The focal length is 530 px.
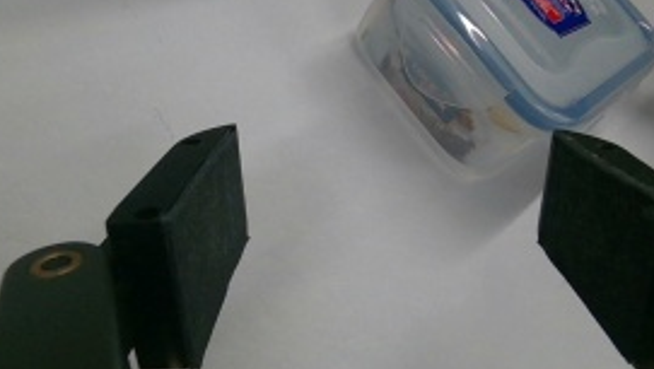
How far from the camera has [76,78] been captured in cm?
16.0

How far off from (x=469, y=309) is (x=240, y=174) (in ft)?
0.34

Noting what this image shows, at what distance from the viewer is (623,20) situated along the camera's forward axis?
219 mm

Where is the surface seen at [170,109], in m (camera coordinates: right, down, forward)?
(-0.049, -0.024, 0.167)

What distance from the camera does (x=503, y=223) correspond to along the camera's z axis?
0.20 m

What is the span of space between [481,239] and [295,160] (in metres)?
0.08

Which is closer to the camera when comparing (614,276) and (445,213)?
(614,276)

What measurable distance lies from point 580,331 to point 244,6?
0.585 feet

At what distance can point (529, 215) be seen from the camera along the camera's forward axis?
211 mm

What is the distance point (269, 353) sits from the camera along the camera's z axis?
5.60 inches

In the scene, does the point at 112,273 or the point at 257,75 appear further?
the point at 257,75

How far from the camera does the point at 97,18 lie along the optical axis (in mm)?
174

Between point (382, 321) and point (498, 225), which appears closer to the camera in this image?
point (382, 321)

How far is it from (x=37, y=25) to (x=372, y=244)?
124mm

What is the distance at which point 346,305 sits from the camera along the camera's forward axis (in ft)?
0.52

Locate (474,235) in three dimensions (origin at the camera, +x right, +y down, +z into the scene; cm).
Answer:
(5.5, 1.9, 19.4)

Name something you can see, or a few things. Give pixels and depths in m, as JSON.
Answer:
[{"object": "container", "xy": [517, 22], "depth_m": 0.183}]

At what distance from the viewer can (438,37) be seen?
0.18 metres
